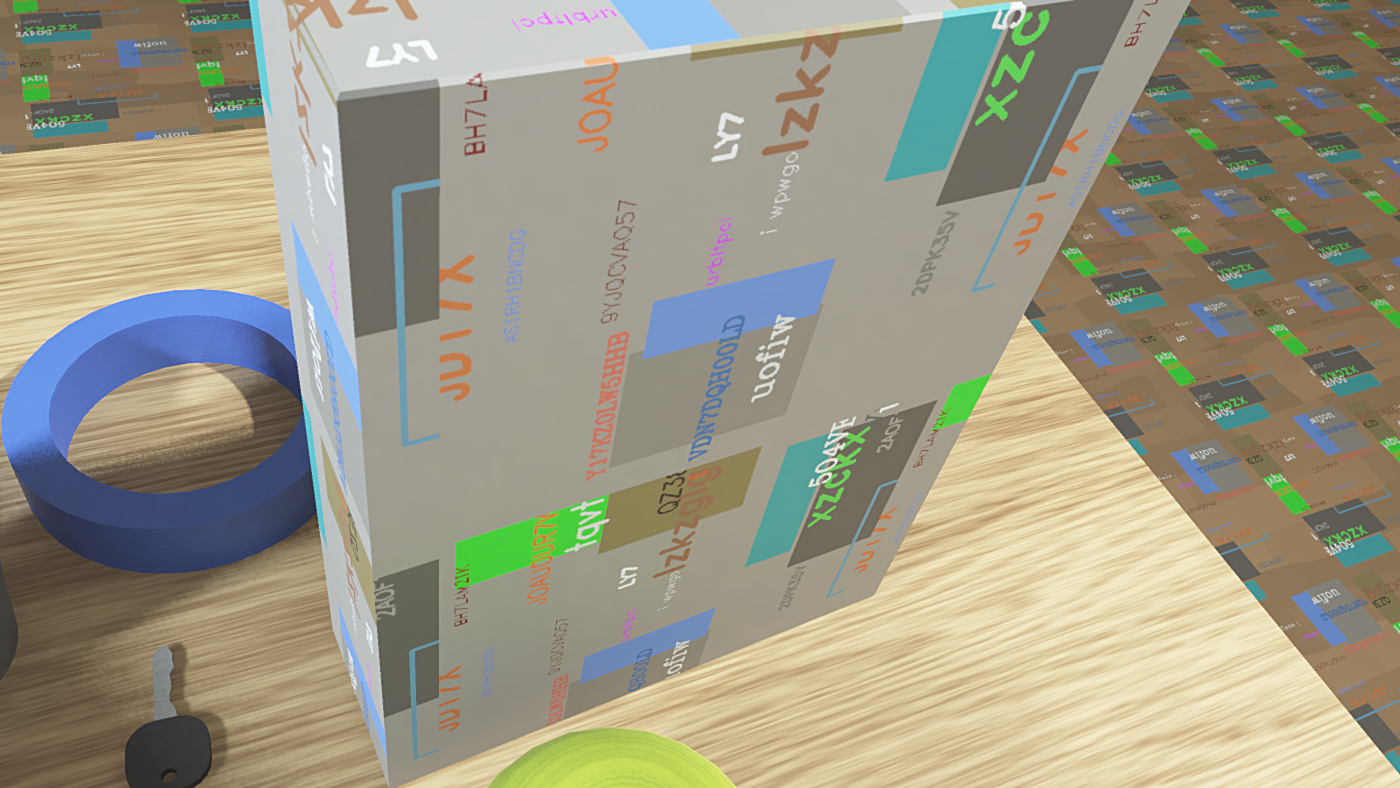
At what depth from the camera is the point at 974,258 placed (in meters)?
0.258

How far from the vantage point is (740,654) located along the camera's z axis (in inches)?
14.39

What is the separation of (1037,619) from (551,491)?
21.9 cm

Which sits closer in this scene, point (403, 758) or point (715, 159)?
point (715, 159)

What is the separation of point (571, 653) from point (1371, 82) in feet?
7.626

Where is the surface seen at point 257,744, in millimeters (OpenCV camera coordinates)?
(-125, 99, 320)

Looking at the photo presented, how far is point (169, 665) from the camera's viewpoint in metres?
0.328

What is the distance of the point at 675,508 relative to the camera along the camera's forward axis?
0.909 ft

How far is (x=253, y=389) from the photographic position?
40.3 centimetres

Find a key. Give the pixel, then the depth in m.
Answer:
[167, 739], 0.314 m

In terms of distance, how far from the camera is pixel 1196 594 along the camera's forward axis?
1.359 feet

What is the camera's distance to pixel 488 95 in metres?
0.162

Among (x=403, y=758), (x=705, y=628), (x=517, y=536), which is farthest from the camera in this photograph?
(x=705, y=628)

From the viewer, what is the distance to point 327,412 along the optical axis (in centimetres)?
23.5

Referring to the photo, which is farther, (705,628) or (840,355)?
(705,628)

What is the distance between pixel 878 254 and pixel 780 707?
0.174 meters

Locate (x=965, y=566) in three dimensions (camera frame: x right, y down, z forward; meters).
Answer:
(0.095, 0.062, 0.405)

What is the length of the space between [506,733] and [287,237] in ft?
0.550
